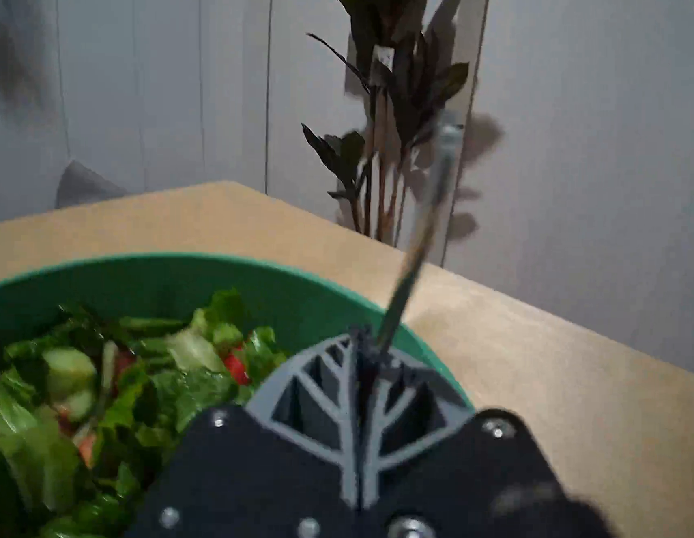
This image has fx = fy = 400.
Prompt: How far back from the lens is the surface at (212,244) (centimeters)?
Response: About 43.3 cm.

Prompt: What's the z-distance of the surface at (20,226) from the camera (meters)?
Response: 0.439 m from the camera.

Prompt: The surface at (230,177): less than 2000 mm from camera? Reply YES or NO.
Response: NO

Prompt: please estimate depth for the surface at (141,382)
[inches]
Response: That's 6.3 in.

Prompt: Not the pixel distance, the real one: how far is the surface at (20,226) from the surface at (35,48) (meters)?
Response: It comes to 1.909 m.

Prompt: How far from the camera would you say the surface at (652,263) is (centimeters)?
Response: It's about 116.4 cm away.

